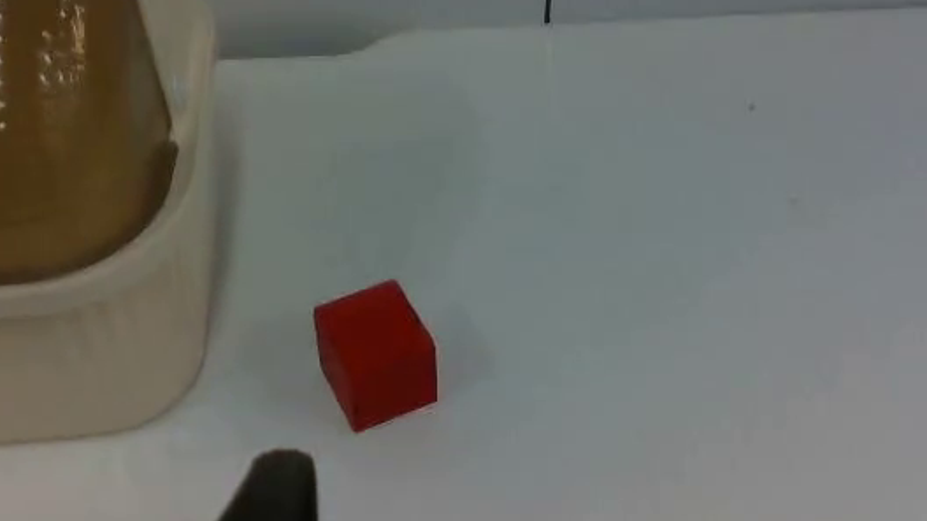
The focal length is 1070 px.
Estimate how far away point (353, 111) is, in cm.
75.6
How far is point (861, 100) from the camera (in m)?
0.725
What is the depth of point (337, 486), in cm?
53.6
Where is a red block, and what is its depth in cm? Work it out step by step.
Pixel: (374, 351)
Edge pixels: (352, 293), (401, 415)
Span in the image = sqrt((401 - 352)^2 + (415 - 293)^2) = 131 px
Physical span ≈ 6.9 cm
Depth = focal length * physical span / span in the image = 1070 * 6.9 / 131 = 56.4 cm
